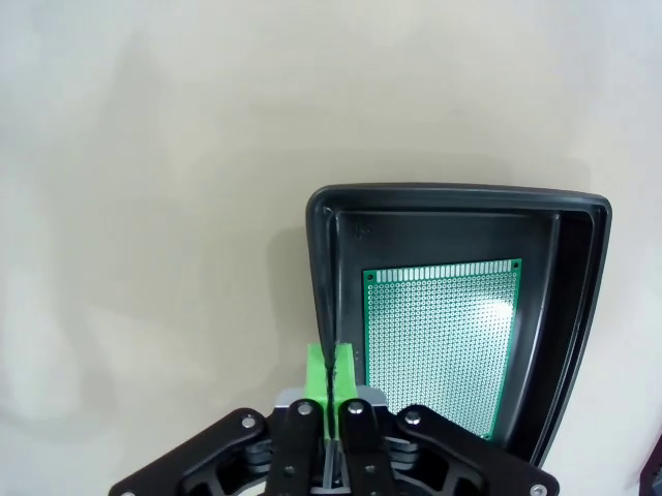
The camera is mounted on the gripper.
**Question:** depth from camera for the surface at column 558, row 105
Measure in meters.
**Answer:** 0.149 meters

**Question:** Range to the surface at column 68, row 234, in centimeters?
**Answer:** 15.2 centimeters

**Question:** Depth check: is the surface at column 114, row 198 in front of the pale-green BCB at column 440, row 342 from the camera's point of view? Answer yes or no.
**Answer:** yes

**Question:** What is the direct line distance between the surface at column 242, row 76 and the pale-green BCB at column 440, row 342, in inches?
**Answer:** 6.1 inches

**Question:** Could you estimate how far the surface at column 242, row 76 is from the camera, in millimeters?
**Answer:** 140 millimeters

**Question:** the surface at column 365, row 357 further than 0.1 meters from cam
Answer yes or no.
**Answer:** yes

